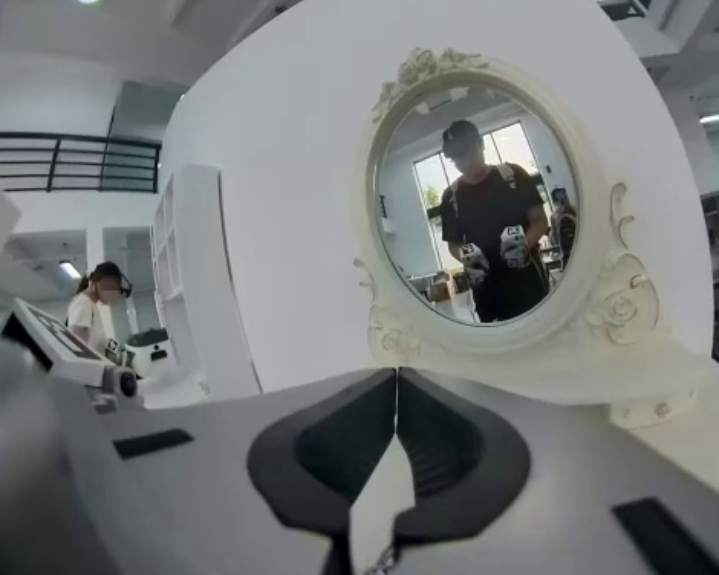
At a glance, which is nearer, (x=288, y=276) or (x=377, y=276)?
(x=377, y=276)

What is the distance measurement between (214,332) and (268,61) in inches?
50.43

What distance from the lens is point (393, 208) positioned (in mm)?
530

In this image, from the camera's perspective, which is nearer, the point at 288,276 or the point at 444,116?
the point at 444,116

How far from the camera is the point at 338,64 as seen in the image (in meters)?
0.518

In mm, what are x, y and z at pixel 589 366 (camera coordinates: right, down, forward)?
(433, 173, 308)

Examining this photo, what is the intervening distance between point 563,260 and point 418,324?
34.3 centimetres

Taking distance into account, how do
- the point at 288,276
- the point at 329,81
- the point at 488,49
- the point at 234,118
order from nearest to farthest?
the point at 488,49, the point at 329,81, the point at 288,276, the point at 234,118

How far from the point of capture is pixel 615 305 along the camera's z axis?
26.3cm

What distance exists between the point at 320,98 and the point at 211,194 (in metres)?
0.848

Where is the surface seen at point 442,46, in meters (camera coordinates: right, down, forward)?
(0.164, -0.541, 0.331)

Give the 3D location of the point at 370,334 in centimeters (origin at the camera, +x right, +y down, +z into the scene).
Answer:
(2.9, 12.4, 61.4)

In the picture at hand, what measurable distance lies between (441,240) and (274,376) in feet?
3.150

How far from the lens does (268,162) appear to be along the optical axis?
79.8cm

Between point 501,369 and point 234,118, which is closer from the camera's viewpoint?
point 501,369

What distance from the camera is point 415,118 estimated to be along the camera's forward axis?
0.444 m

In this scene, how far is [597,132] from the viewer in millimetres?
216

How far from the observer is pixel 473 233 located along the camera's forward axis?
0.430m

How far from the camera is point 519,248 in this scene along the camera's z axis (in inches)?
14.90

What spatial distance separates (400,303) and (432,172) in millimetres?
317

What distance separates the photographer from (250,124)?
2.847 feet

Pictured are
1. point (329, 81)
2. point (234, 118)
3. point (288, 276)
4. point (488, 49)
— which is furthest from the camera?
point (234, 118)

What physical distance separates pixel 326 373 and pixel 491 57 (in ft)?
3.232
